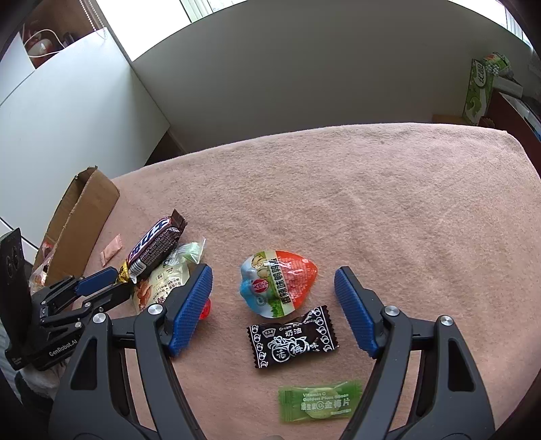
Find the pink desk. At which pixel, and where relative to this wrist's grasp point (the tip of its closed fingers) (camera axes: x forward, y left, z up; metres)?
(388, 209), offset (0.004, -0.083, 0.039)

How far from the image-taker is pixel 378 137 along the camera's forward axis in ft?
0.559

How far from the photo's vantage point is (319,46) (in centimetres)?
41.1

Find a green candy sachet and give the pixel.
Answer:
(319, 400)

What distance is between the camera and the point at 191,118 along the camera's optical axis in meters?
0.653

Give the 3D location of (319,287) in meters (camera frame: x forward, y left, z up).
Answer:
(0.122, -0.029, -0.046)

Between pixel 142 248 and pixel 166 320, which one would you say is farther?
pixel 142 248

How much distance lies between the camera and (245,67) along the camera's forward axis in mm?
488

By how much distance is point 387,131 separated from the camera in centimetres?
17.0

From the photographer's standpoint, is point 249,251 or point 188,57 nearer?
point 249,251

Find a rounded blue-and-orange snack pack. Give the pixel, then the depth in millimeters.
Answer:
[277,282], 115 millimeters

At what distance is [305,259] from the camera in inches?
4.94

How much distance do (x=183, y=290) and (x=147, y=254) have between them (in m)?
0.091

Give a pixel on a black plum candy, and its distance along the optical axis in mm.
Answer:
(292, 336), 102 mm

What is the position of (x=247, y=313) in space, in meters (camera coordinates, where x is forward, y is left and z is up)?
(0.126, 0.016, -0.066)

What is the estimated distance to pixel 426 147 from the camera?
0.485 ft

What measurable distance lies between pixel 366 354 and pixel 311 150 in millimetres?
171

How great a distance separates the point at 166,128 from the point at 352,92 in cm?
65.9

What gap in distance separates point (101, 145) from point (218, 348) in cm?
60.2

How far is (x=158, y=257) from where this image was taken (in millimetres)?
158

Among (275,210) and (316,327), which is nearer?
(316,327)
